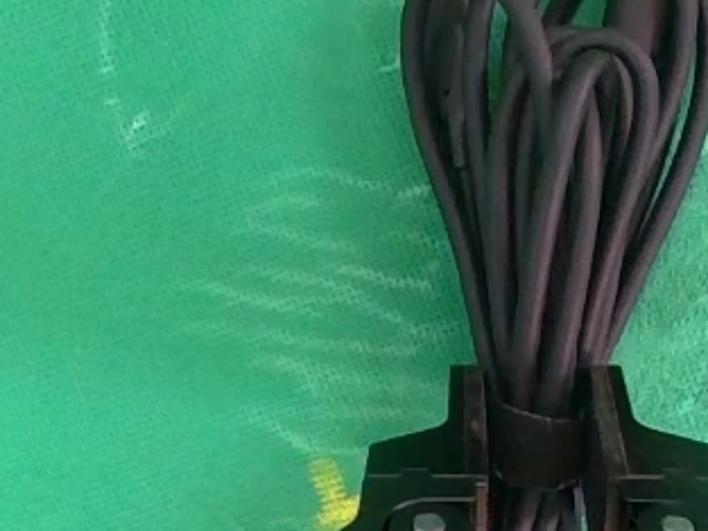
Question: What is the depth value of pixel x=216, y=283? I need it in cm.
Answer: Depth: 17.9 centimetres.

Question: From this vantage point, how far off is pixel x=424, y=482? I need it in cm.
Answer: 13.2 centimetres or so.

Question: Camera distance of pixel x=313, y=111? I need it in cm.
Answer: Maybe 17.4 centimetres.

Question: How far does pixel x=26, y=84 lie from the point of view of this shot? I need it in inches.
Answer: 7.2 inches.

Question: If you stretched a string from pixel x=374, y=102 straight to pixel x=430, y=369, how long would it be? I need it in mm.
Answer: About 47 millimetres.

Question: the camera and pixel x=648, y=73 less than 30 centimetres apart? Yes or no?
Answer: Yes

